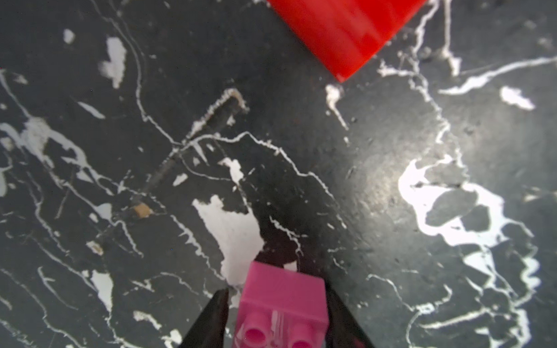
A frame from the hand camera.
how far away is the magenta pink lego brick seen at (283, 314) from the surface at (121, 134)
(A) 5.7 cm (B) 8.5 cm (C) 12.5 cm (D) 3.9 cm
B
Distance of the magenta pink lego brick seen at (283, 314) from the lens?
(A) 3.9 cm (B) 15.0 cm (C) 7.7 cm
C
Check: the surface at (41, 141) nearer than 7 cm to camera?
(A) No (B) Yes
A
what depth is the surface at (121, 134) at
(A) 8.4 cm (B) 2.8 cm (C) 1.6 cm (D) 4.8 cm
A
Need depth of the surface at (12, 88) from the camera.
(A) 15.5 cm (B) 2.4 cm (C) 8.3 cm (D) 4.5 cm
C
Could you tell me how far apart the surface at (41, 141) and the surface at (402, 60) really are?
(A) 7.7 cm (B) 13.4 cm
B
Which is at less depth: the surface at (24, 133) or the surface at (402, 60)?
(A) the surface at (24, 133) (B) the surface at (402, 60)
B
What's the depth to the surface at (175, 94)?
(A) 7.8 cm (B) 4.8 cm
A
